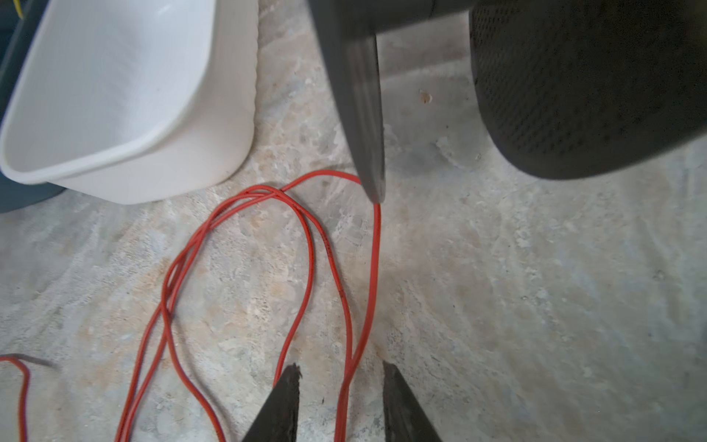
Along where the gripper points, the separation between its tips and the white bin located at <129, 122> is 7.7 inches.
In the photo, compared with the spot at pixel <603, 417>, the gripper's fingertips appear higher.
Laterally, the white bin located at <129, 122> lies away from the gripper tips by 7.7 inches left.
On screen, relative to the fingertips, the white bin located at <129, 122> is higher.
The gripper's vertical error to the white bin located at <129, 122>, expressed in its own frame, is 2.9 inches up.
